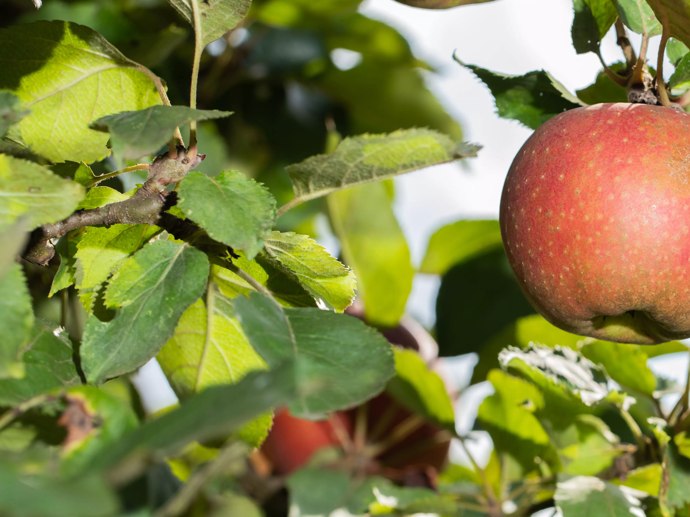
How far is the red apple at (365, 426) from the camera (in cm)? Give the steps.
Opposite edges: (262, 444), (450, 443)
True span: about 5.9 cm
Span in pixels = sqrt((450 - 262)^2 + (444 - 443)^2) = 188 px
Focal length: about 3180 px
Distance = focal length * true span / span in pixels = 3180 * 5.9 / 188 = 99.8 cm
